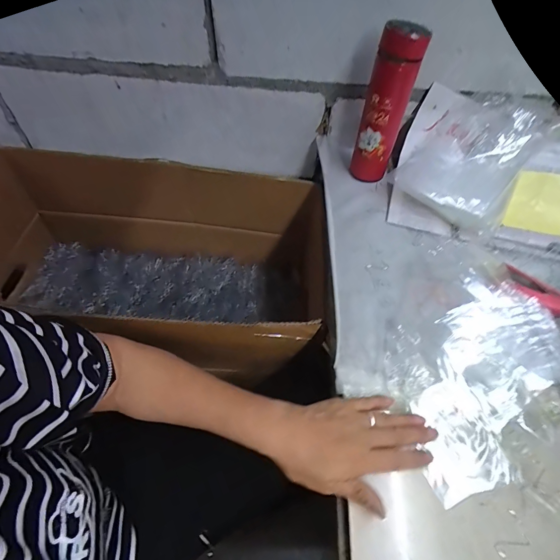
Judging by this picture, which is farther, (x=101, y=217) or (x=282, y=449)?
(x=101, y=217)

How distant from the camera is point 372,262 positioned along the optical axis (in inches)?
19.54

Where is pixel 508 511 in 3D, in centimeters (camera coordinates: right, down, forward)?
(22.2, 22.5, 32.8)

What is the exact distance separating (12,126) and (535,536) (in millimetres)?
958

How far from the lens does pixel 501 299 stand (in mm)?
462

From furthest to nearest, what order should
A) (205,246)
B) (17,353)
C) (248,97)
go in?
(205,246)
(248,97)
(17,353)

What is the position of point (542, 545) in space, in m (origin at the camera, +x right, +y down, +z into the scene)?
(0.244, 0.246, 0.313)

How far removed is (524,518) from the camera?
0.325 meters

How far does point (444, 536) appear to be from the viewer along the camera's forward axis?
31.6 cm

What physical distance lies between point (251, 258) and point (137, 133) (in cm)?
43.8

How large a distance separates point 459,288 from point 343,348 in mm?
198

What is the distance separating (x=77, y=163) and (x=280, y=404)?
1.851 ft

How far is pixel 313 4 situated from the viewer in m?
0.695

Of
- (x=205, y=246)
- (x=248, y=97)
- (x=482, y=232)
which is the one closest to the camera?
(x=482, y=232)

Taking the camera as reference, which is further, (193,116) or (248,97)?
(193,116)

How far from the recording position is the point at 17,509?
216 mm

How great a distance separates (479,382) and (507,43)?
571 mm

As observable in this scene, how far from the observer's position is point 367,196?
0.597 metres

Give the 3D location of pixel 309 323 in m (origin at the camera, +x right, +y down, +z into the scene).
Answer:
(0.041, 0.061, 0.472)

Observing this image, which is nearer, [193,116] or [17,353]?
[17,353]

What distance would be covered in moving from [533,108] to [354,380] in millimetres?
564

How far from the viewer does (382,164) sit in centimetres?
60.3

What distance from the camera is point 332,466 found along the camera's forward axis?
0.319 m
